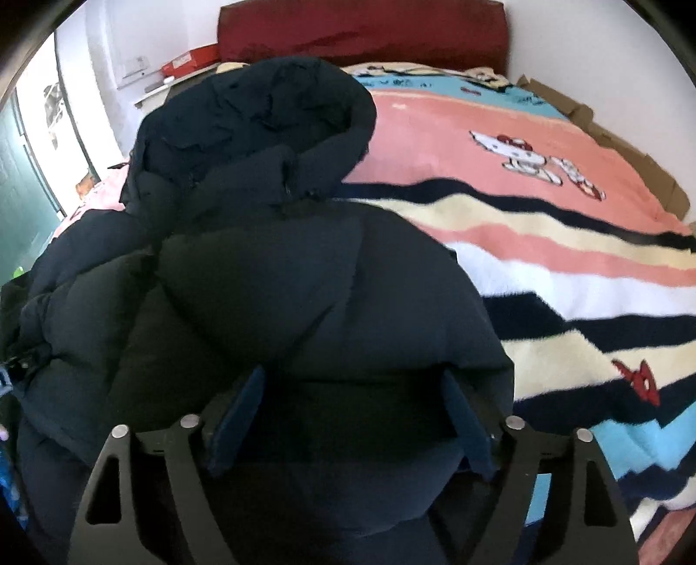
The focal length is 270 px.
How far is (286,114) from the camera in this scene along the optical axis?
0.279 meters

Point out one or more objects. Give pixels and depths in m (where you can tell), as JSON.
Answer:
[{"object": "jacket", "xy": [304, 283], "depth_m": 0.112}, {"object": "dark red headboard", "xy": [360, 31]}]

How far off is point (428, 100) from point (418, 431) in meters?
0.747

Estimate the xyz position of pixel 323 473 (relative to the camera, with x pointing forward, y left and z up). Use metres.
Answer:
(0.082, 0.011, -0.064)

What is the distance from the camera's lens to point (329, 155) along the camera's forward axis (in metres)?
0.227

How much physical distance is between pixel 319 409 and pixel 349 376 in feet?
0.061

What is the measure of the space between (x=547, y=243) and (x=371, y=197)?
0.195 meters

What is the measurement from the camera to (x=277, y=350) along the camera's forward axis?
107 mm

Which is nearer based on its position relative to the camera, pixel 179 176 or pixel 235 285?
pixel 235 285

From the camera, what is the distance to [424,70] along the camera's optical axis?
29.87 inches

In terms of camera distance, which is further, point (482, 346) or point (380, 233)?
point (380, 233)

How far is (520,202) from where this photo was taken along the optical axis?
266mm

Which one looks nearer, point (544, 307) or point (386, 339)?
point (386, 339)

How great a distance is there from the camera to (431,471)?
8.6cm

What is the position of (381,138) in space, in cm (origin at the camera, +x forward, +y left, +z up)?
(37.6, -4.2, 25.5)

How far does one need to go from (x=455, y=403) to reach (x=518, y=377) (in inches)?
3.67

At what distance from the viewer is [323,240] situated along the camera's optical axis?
121mm

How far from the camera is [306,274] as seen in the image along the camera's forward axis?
11.3 centimetres
